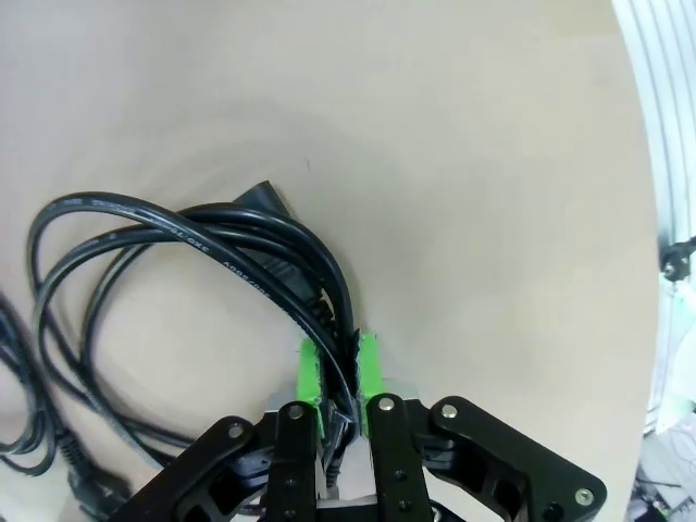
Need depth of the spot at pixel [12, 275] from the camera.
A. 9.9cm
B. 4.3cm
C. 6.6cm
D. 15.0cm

D.

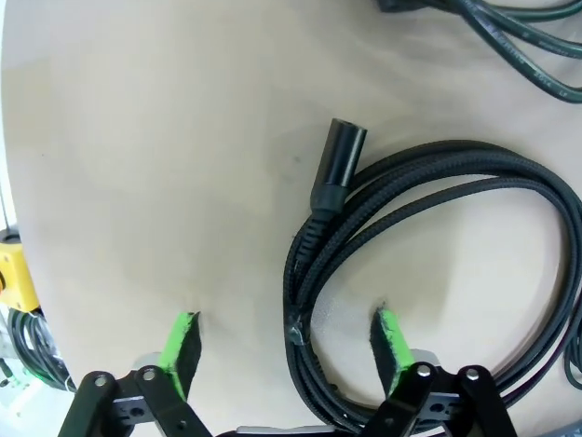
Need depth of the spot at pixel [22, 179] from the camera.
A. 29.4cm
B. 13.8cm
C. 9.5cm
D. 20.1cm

B.

